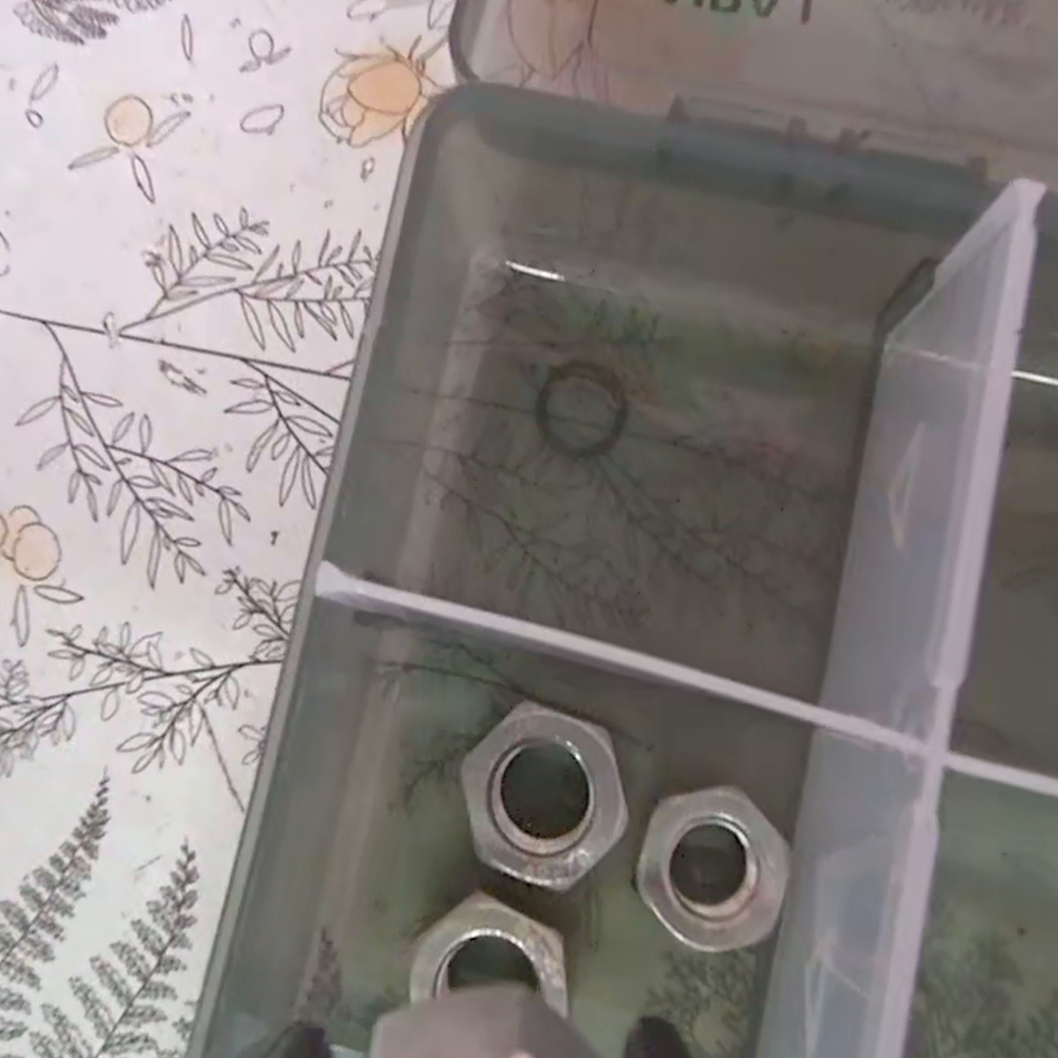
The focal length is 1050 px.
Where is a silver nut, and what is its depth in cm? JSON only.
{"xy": [548, 760], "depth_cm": 16.7}
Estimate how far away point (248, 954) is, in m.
0.130
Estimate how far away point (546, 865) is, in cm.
15.6
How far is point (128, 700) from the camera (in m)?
0.182
